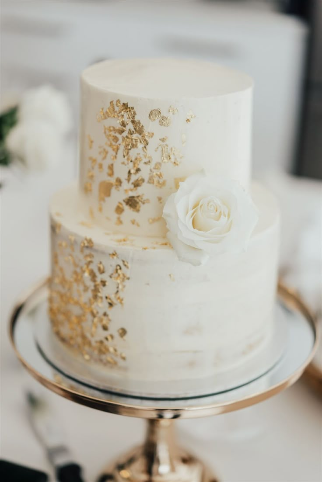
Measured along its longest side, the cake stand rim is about 0.24 m.
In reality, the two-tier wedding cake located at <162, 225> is 0.20 m wide.
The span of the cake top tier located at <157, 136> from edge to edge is 0.17 m.
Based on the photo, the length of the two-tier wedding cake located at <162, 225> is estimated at 0.28 m.
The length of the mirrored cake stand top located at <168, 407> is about 0.25 m.
